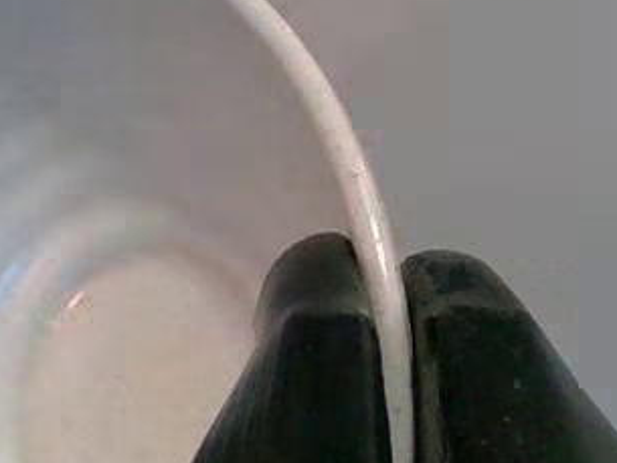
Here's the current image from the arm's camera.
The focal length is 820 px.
I need to know if the spot at pixel (490, 334) is closer than 180 millimeters to the camera.
(A) No
(B) Yes
(B)
The spot at pixel (357, 197) — depth?
(A) 59 millimeters
(B) 86 millimeters
(B)
Estimate the distance from the camera to the spot at pixel (193, 280).
(A) 1054 millimeters
(B) 294 millimeters
(C) 557 millimeters
(D) 156 millimeters
(D)
Of the two, the spot at pixel (348, 207) and the spot at pixel (136, 211), which is closest to the camera?
(A) the spot at pixel (348, 207)
(B) the spot at pixel (136, 211)
(A)
How far away from the viewer does the spot at pixel (243, 27) sit?
(A) 73 millimeters
(B) 106 millimeters
(B)
How far away from the viewer does the spot at pixel (146, 168) sit?
(A) 569 millimeters
(B) 297 millimeters
(C) 1090 millimeters
(D) 155 millimeters
(D)
